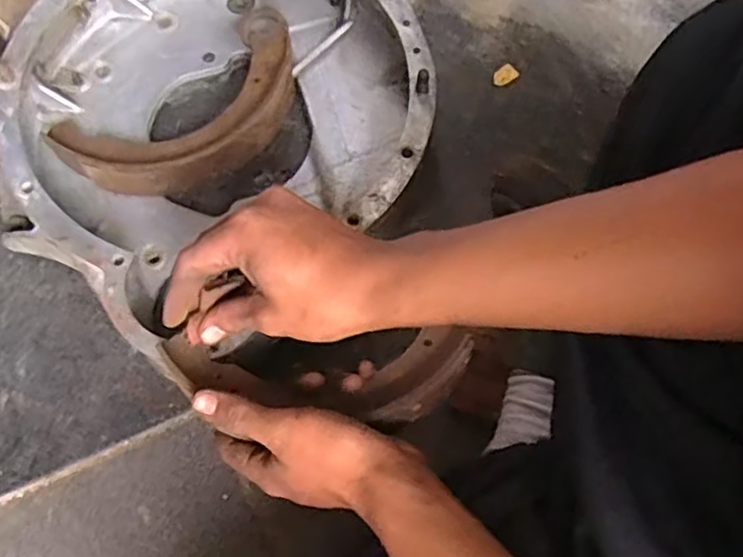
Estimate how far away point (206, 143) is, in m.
0.553
